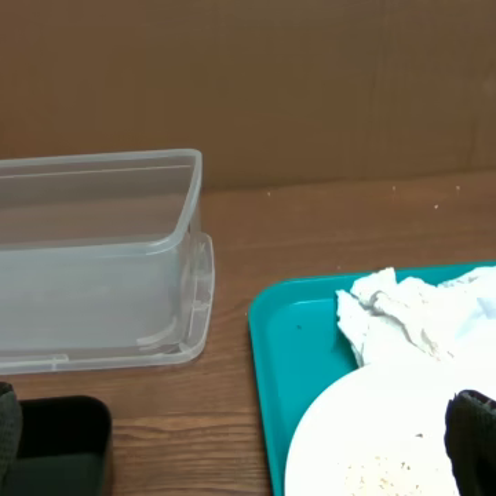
Operator: Report the horizontal and vertical correction that brings the gripper in line with the black tray near column 55, row 441. I need it in cm.
Robot: Move 10.9 centimetres left and 15.2 centimetres down.
Operator: Question for the scene: gripper goes 5 centimetres ahead in its facing direction — is the black tray near column 55, row 441 still beyond it? Answer yes or no.
Robot: yes
